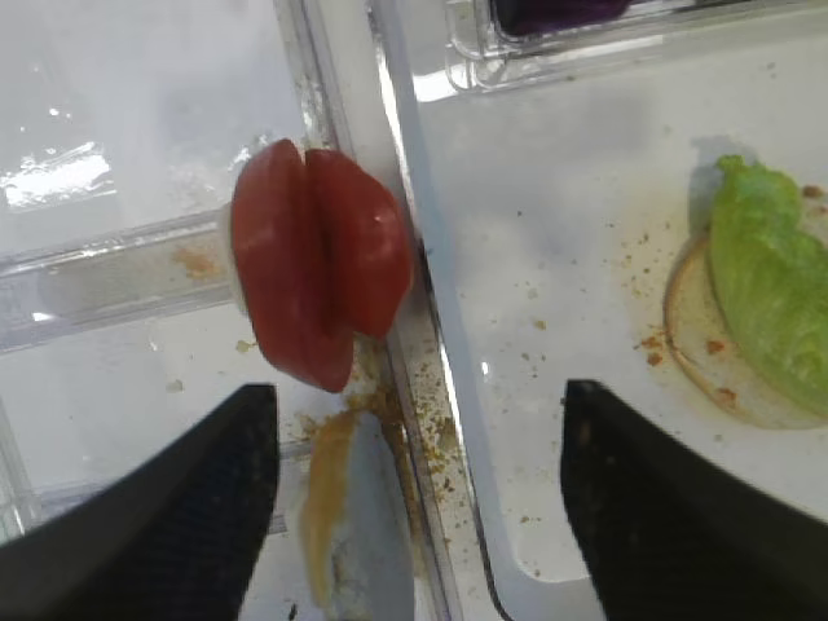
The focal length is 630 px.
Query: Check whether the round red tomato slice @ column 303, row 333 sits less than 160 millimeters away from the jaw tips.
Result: Yep.
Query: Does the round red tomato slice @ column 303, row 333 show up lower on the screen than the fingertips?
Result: Nope.
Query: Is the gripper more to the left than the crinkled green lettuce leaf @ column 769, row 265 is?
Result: Yep.
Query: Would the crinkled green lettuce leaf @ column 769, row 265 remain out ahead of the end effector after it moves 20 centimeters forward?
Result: Nope.
